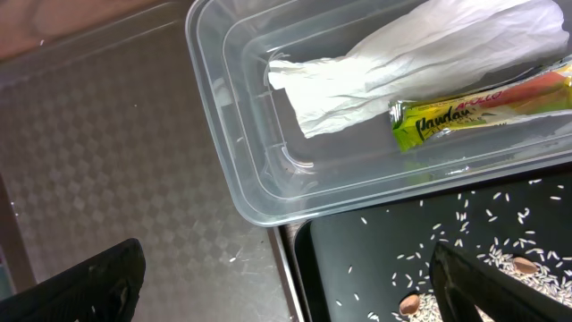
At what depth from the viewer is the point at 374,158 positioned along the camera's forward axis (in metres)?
0.243

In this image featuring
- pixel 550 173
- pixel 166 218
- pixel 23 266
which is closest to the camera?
pixel 550 173

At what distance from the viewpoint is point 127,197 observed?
0.952 feet

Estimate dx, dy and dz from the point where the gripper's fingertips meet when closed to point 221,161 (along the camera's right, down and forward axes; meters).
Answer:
(-0.035, -0.034, 0.071)

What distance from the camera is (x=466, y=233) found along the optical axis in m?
0.242

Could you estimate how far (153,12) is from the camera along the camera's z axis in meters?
0.266

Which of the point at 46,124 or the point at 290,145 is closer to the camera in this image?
the point at 290,145

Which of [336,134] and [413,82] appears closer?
[413,82]

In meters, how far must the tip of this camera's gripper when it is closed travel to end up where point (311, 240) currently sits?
0.177

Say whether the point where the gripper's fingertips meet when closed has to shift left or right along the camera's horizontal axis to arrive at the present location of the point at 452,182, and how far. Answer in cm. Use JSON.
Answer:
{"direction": "right", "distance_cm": 8.7}

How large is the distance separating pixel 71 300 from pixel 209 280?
0.780 feet

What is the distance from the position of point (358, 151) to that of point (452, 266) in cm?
16.7

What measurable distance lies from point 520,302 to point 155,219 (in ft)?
0.952

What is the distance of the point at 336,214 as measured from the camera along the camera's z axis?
0.259 m

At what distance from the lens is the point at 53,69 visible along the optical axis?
0.949 ft

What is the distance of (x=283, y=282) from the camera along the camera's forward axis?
271mm

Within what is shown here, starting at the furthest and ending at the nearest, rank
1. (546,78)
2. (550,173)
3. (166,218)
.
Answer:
(166,218), (550,173), (546,78)

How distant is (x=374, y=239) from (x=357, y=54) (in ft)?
0.513

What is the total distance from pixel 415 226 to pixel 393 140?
0.253 feet

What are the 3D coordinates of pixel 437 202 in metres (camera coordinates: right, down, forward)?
(0.130, 0.036, 0.243)

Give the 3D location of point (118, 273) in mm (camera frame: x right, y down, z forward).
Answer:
(-47, 32, 82)

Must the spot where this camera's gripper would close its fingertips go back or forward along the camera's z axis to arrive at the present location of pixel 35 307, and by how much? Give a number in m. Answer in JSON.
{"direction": "back", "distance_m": 0.038}

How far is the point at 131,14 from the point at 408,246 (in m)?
0.329

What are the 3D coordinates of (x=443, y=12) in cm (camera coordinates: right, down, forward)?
(11.6, -10.6, 20.7)

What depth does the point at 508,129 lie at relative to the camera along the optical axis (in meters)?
0.221

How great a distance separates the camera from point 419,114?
213 mm

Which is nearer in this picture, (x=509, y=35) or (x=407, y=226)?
(x=509, y=35)
